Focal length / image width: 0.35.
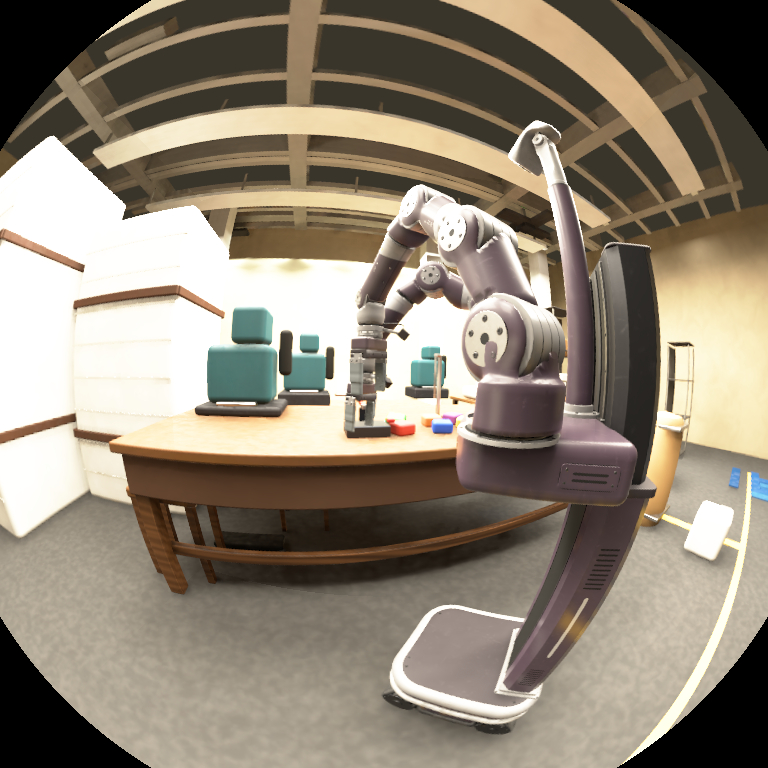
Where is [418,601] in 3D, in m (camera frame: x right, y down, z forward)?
(0.160, 1.011, 0.968)

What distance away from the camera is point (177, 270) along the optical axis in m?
1.283

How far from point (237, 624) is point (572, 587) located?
121.2cm

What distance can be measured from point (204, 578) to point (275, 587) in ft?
1.275

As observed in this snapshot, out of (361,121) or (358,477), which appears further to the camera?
(361,121)

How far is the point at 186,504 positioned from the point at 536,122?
66.67 inches

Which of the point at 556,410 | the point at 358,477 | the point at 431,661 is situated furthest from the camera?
the point at 358,477

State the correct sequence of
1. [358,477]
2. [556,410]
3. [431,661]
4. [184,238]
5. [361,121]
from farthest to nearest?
[361,121]
[184,238]
[358,477]
[431,661]
[556,410]

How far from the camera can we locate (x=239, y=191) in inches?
97.49

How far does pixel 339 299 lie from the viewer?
508.3 cm

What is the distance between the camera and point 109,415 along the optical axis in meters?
1.192

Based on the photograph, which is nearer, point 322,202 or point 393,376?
point 322,202

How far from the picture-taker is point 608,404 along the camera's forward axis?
324 millimetres

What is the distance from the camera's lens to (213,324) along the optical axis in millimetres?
2001

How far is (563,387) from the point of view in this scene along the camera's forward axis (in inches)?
9.61

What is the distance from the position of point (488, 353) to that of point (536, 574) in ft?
4.897

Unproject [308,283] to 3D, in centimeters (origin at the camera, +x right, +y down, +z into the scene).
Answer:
(-147.6, -196.5, 490.7)

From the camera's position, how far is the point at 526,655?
0.322 metres

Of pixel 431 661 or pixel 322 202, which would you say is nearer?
pixel 431 661

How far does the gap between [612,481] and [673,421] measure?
6.335 feet

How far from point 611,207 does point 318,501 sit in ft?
19.319

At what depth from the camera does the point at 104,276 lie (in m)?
1.091

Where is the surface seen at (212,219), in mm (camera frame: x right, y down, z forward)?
(-2817, -2702, 3241)
